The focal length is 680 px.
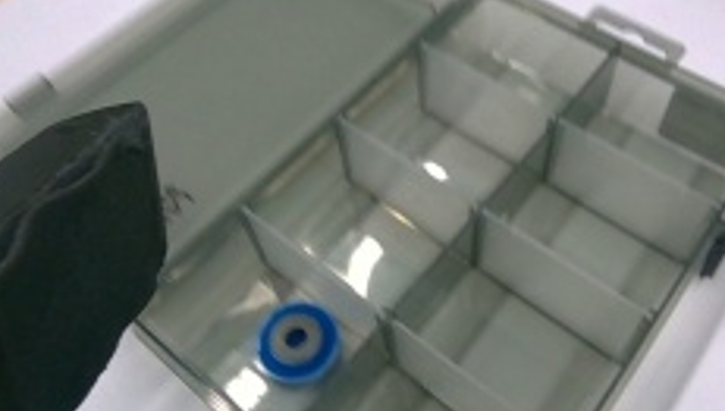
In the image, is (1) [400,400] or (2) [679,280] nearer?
(2) [679,280]

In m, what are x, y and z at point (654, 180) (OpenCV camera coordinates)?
(0.102, -0.009, 0.229)

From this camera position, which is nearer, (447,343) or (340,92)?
(447,343)

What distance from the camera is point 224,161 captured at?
28.3 cm

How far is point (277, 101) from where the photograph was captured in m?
0.303

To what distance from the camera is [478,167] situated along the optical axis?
284mm

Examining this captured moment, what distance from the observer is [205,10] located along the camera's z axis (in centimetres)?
34.5

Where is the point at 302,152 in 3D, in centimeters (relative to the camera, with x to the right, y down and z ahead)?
(-2.2, -2.0, 25.4)

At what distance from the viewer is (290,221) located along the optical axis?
277 millimetres

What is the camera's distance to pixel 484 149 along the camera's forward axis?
11.37 inches

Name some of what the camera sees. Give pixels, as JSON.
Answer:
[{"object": "blue ring", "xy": [296, 343]}]

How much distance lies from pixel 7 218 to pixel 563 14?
253mm

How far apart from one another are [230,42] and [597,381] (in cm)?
22.4

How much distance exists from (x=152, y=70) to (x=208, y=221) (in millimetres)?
119

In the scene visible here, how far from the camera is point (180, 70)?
32.5cm

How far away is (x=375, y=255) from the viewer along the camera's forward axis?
267 millimetres

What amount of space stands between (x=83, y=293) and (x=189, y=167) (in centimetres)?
21.6

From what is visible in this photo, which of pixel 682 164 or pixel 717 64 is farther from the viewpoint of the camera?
pixel 717 64
